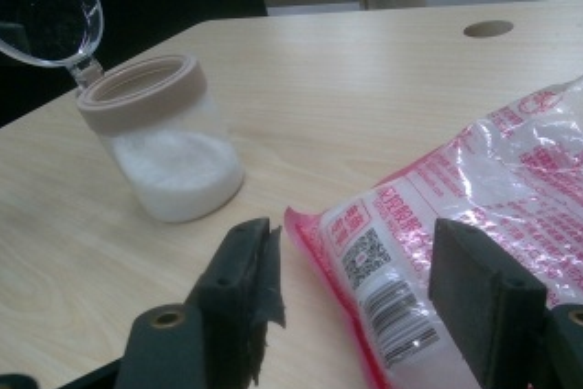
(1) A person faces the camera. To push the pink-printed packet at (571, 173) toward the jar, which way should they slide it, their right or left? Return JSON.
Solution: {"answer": "right"}
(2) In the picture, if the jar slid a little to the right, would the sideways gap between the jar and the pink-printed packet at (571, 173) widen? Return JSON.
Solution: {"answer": "no"}
